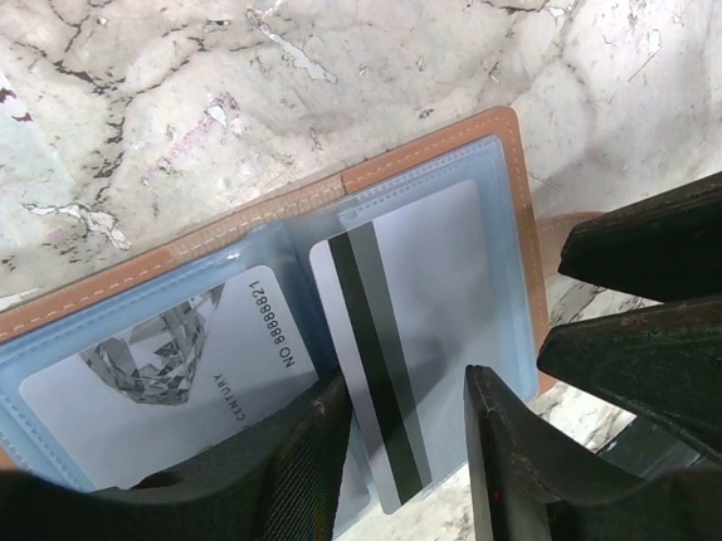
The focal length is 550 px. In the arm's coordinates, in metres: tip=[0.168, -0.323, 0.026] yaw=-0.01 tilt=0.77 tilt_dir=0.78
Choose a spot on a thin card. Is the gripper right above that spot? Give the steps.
Thin card: at (145, 399)
Going straight down, the gripper lands at: (402, 372)
Gap right in the picture ≈ -0.063 m
Gap up in the picture ≈ 0.009 m (measured in the arm's xy plane; from this camera angle, the point appears below the landing spot)
Picture right, in the arm's axes = (cos(yaw), sin(yaw)) = (cos(-0.01), sin(-0.01)) = (1.000, -0.010)
Picture up, in the arm's axes = (-sin(yaw), cos(yaw)) = (0.010, 1.000)
Move = gap right × picture right + gap up × picture up = -0.063 × (1.000, -0.010) + 0.009 × (0.010, 1.000) = (-0.063, 0.010) m
Goal = tip + move = (0.168, -0.323) + (-0.063, 0.010) = (0.105, -0.313) m
Length of the move = √((-0.063)² + 0.010²) = 0.064 m
Lined up (within 0.02 m)? 0.064 ≥ 0.02, so no
